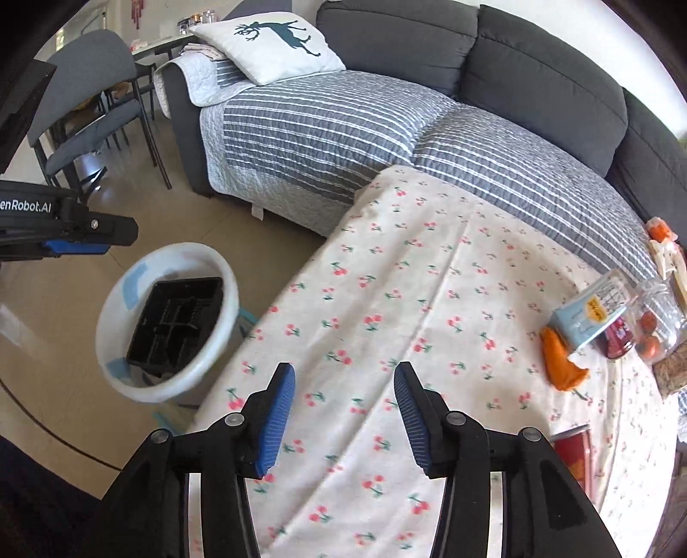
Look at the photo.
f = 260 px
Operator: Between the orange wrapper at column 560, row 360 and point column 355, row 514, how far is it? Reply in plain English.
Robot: Roughly 22.2 cm in a straight line.
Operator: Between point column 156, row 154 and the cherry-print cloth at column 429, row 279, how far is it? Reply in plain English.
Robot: Roughly 110.7 cm in a straight line.
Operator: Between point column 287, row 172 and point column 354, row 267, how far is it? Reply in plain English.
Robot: Roughly 36.3 cm in a straight line.
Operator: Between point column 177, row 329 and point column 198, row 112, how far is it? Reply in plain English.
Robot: Roughly 59.3 cm in a straight line.
